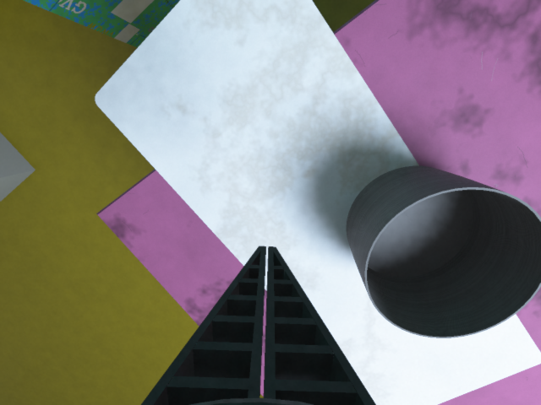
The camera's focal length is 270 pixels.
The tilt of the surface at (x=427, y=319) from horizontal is 90°.
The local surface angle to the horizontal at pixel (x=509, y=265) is 89°.
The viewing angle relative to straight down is 19°.
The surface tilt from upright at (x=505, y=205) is 0°.
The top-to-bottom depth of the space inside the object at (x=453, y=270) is 77 mm.
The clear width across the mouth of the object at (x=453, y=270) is 119 mm.
